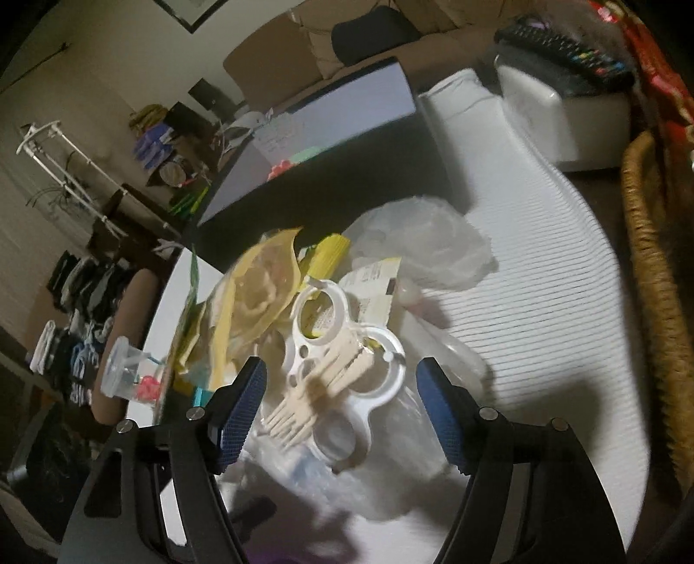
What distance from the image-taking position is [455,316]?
188mm

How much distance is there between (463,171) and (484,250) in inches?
5.24

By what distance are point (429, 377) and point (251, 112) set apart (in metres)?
1.373

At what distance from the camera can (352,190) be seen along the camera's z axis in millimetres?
212

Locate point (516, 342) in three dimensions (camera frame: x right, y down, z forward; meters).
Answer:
(0.120, 0.037, 0.152)

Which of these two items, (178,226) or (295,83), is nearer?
(295,83)

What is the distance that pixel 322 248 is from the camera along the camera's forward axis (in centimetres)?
19.9

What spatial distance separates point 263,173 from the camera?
1.559ft

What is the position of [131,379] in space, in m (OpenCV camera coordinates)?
(-0.335, 0.146, 0.310)

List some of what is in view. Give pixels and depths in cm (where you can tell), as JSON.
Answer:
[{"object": "white plastic ring holder", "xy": [362, 417]}, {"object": "wicker basket", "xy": [646, 278]}, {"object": "yellow packet", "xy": [260, 282], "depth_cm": 17.1}]

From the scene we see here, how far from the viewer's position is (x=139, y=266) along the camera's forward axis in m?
0.955

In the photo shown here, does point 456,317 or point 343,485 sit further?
point 456,317

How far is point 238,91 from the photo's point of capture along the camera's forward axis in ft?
4.371

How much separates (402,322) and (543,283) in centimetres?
11.8

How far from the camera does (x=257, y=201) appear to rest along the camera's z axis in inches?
9.13

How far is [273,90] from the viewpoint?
3.931 ft

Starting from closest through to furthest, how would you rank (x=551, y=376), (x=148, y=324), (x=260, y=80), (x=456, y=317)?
1. (x=551, y=376)
2. (x=456, y=317)
3. (x=148, y=324)
4. (x=260, y=80)

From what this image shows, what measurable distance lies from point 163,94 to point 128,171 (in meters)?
0.630
